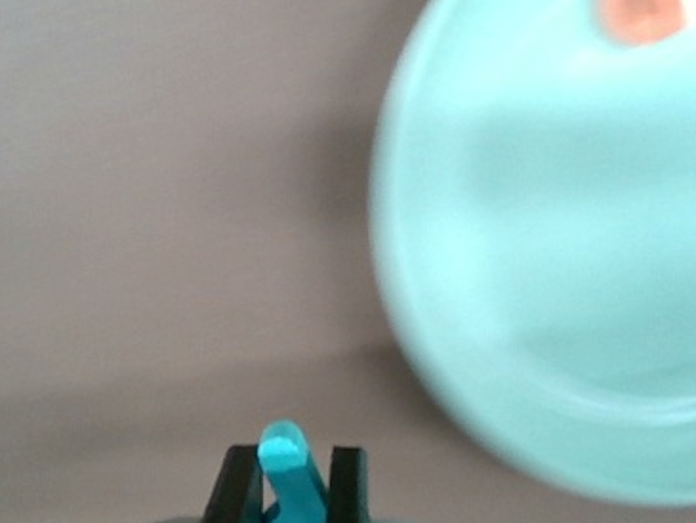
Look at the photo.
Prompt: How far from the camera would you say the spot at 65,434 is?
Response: ~24.4 cm

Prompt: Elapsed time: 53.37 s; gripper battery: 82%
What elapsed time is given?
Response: 53.37 s

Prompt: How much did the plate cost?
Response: Can't tell from the photo

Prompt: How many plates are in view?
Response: There is one plate in view.

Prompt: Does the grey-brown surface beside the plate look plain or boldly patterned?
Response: Plain, with soft shadows

